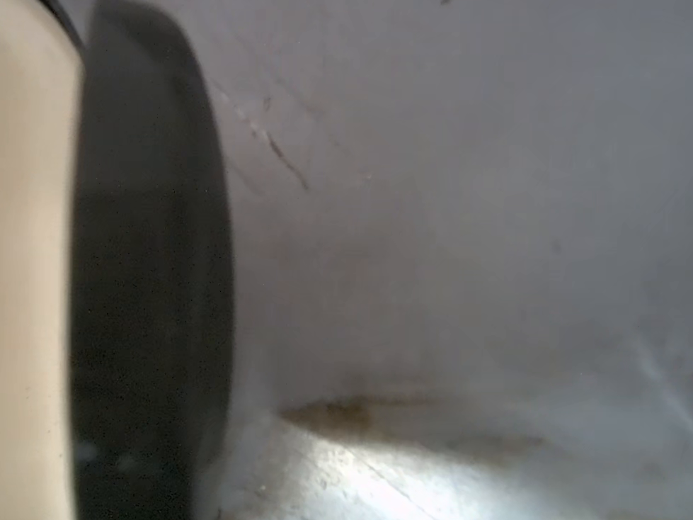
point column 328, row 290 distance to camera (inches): 4.0
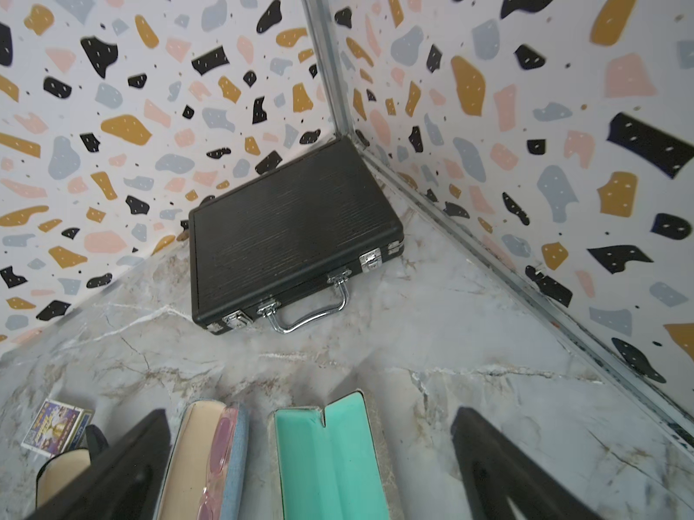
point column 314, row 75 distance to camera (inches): 20.9
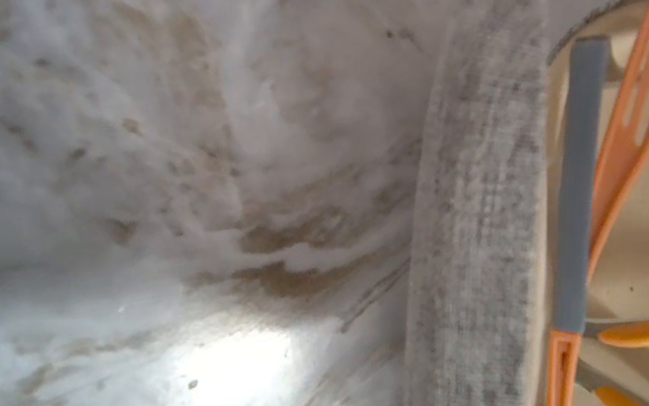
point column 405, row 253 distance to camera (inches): 4.3
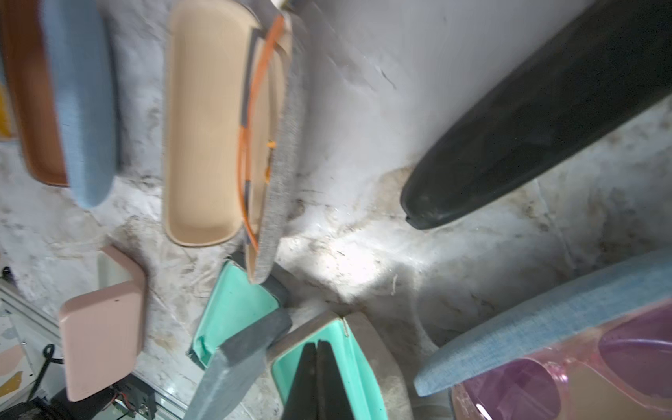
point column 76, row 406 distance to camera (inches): 14.4
